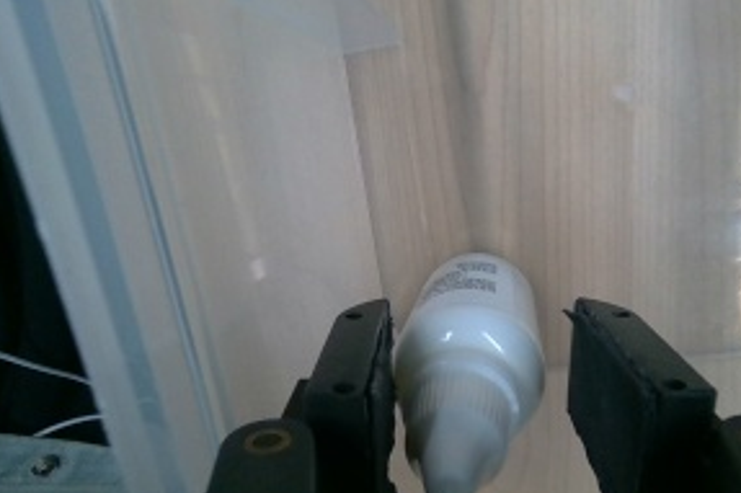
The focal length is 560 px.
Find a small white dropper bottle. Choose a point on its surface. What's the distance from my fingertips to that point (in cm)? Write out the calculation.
Where the fingertips would meet: at (479, 337), depth ~ 11.2 cm
Small white dropper bottle: at (471, 370), depth ~ 8.3 cm
Forward = object depth - fingertip depth = 8.3 - 11.2 = -2.9 cm
Right of the fingertips ~ -0.4 cm
Down from the fingertips ~ 0.3 cm
Straight-line distance = sqrt(forward**2 + right**2 + down**2) = sqrt((-2.9)**2 + (-0.4)**2 + 0.3**2) = 2.9 cm
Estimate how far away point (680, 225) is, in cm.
14.8
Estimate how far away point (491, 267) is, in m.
0.12
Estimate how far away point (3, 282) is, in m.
0.19
